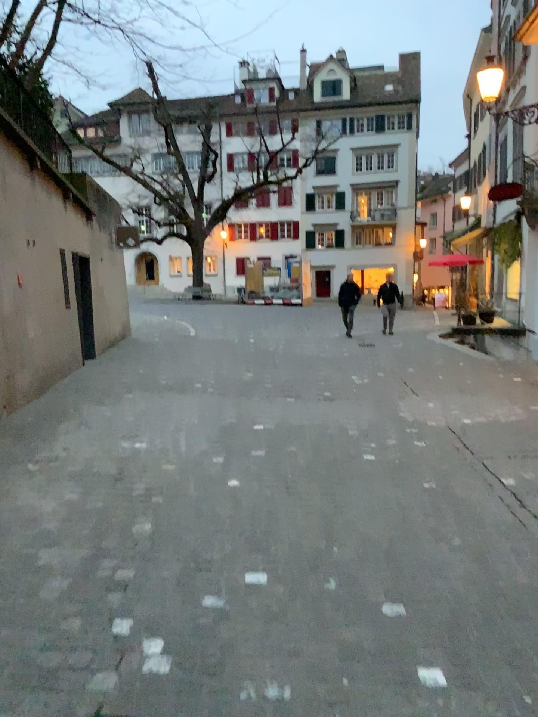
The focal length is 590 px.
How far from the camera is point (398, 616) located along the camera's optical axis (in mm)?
2469

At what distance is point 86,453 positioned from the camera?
4.74 m

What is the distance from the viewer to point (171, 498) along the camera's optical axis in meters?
3.78

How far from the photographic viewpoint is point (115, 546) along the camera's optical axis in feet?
10.1

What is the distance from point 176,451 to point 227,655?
276 centimetres

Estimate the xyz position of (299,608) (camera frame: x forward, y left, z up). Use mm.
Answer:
(2516, -135, -1088)

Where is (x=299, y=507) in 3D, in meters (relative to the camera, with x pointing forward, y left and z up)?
(3.69, -0.20, -0.97)

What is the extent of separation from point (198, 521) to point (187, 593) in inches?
32.7

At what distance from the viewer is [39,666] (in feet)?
6.90

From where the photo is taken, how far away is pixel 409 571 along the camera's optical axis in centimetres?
287

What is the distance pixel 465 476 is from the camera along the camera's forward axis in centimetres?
435

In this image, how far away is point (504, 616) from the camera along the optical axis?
2486 millimetres

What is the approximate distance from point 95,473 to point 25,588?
63.9 inches

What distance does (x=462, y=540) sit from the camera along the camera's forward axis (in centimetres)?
323

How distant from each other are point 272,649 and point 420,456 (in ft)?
9.42

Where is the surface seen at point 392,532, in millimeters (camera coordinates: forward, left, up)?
(3326, -696, -1016)
